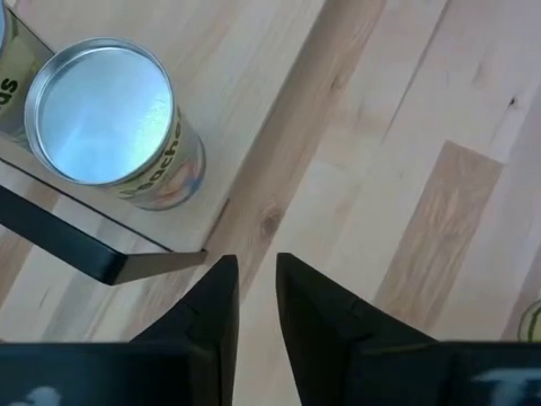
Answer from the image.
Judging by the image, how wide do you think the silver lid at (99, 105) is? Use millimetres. About 67 mm.
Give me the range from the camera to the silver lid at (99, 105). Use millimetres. About 163 mm.
